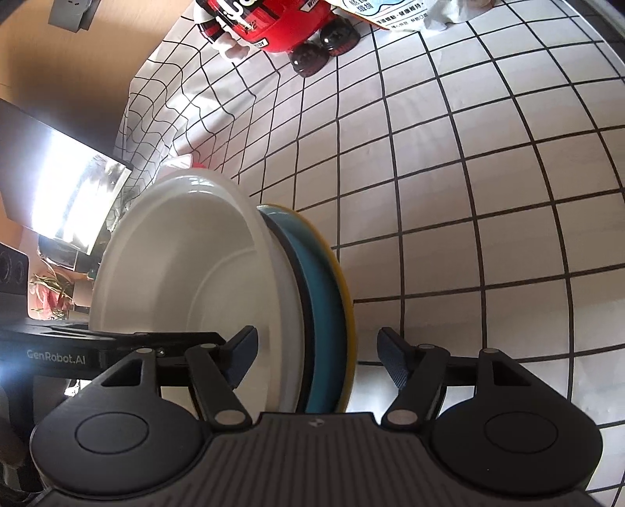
What's the depth to the spot at pixel <132, 322>, in centimeters?
The camera is 13.9 cm from the spot at pixel <132, 322>.
Can you tell if the spot at pixel <368, 278> is closer to the camera than the spot at pixel <97, 212>? Answer yes or no.
yes
Taking depth into account, what's the distance between the spot at pixel <129, 284> and the spot at pixel <124, 277>, in centimeters?
Roughly 0.5 cm.
